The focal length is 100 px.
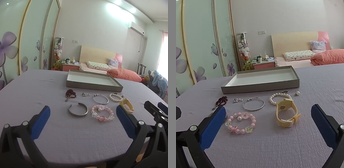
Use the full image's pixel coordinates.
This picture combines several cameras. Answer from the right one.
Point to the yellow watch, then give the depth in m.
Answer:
(286,113), 0.265 m

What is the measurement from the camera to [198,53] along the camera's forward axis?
42.17 inches

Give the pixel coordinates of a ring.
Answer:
(285, 91)

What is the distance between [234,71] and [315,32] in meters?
2.149

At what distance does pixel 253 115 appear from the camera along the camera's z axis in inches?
11.23

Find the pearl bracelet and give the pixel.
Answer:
(279, 98)

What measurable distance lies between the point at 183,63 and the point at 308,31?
8.226 feet

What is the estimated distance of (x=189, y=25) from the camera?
83.2 centimetres

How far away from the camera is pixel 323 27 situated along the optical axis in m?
1.970

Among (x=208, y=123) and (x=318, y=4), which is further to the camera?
(x=318, y=4)

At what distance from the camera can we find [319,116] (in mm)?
80

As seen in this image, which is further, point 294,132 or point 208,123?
point 294,132

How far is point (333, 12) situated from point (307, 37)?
122.5 cm

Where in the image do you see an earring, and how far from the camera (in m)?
[296,93], 0.331 m

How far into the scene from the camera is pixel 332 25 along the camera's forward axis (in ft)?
6.208

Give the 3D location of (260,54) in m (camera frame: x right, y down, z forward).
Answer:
(-0.003, -0.724, 2.415)

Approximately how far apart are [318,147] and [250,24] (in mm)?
2548

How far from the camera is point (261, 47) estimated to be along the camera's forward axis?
7.701 ft

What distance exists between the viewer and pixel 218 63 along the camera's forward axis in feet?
5.107

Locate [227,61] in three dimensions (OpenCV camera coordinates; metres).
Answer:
(-0.626, -0.423, 1.860)

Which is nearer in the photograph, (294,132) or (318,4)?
(294,132)
